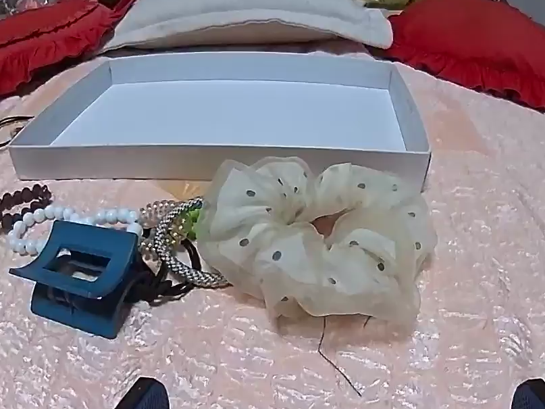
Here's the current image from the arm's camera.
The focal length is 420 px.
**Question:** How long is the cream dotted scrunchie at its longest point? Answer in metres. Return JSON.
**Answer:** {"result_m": 0.128}

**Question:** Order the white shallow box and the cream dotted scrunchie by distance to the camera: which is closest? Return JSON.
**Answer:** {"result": "cream dotted scrunchie"}

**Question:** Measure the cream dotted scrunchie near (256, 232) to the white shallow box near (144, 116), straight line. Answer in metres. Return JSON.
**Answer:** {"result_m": 0.244}

